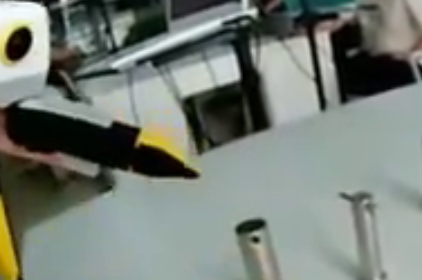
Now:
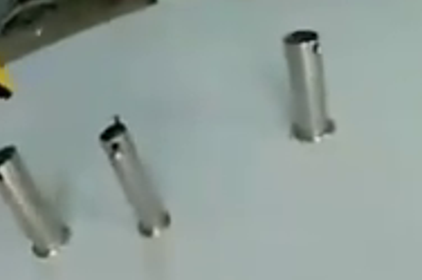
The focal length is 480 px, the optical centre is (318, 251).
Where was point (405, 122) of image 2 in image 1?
out of view
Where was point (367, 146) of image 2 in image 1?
out of view
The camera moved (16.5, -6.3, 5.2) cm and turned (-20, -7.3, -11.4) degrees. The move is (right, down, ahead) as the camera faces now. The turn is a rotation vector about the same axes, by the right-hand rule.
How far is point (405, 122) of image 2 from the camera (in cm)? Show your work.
Same point in image 1: out of view, so can't triangulate
Depth ~ 28.4 cm
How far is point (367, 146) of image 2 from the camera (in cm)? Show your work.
Same point in image 1: out of view, so can't triangulate
Depth ~ 27.1 cm
